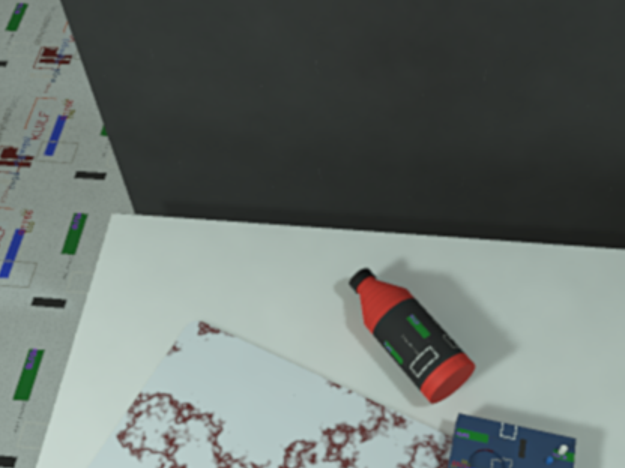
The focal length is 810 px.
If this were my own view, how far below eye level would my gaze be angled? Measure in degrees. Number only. 54
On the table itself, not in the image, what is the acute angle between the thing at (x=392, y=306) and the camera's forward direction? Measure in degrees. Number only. 33
